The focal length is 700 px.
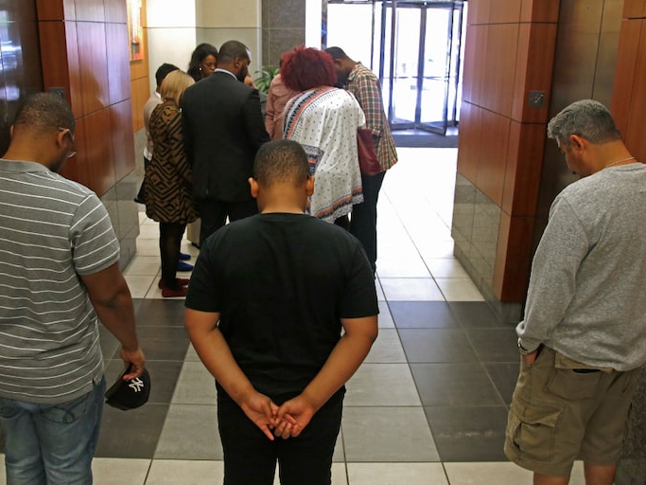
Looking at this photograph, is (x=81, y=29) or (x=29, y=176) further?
(x=81, y=29)

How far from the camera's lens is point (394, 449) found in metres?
3.19

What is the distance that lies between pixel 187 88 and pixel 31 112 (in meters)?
2.56

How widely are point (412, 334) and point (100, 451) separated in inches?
83.2

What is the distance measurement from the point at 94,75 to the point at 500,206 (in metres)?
2.91

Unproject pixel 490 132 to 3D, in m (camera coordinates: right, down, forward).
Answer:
(1.19, -0.79, 5.02)

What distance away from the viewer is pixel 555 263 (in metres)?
2.12

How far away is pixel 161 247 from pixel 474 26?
296cm

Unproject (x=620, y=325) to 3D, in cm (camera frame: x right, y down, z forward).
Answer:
(93, 26, 219)

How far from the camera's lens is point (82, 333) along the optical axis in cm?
207

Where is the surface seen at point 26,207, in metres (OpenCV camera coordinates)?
(-0.80, -0.09, 1.86)

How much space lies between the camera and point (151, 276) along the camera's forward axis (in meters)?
5.46

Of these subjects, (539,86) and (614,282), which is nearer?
(614,282)

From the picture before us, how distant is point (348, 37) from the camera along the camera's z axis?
12824 mm

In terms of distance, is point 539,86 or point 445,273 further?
point 445,273

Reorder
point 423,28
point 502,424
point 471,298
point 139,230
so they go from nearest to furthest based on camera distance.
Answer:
1. point 502,424
2. point 471,298
3. point 139,230
4. point 423,28

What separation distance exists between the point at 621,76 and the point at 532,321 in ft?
4.34

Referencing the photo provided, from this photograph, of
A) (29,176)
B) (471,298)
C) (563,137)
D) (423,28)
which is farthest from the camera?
(423,28)

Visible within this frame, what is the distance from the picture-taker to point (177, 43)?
8.32 metres

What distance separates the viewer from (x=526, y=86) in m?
4.31

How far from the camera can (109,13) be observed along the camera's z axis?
17.2 ft

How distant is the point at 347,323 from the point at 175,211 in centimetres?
317

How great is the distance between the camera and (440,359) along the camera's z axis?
13.6 feet
